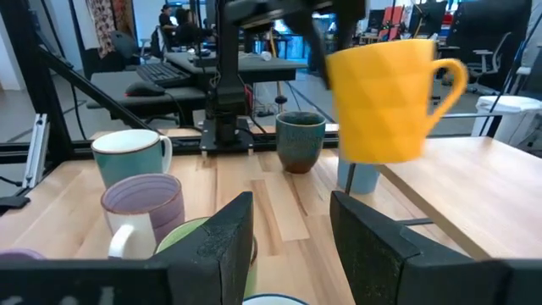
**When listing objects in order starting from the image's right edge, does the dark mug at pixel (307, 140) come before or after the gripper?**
before

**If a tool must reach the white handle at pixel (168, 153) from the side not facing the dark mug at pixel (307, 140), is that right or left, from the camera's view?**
left

